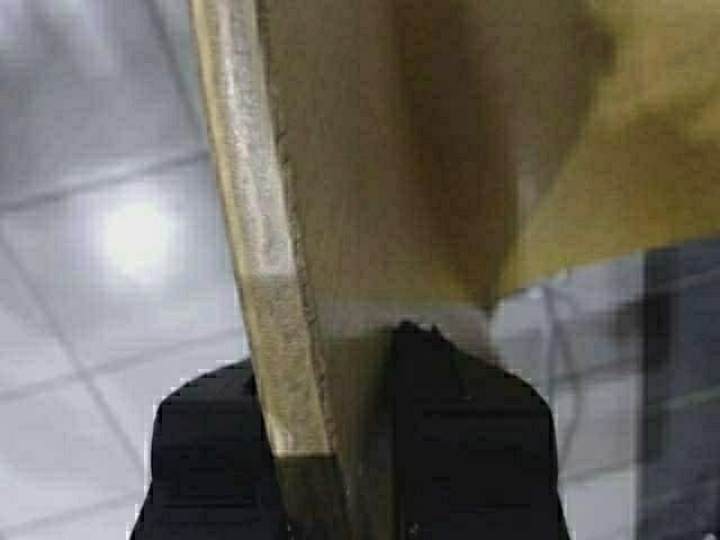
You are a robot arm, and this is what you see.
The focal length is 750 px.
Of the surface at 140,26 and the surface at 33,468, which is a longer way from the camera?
The surface at 33,468.

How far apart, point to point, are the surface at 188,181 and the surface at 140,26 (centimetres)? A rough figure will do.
18 cm.

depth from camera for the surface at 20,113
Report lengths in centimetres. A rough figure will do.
79 cm.

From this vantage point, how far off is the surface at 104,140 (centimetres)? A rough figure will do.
82 cm.

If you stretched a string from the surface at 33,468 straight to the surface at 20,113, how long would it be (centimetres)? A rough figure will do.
53 cm.

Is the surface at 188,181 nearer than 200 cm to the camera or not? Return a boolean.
True

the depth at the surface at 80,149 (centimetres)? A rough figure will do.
82 cm.

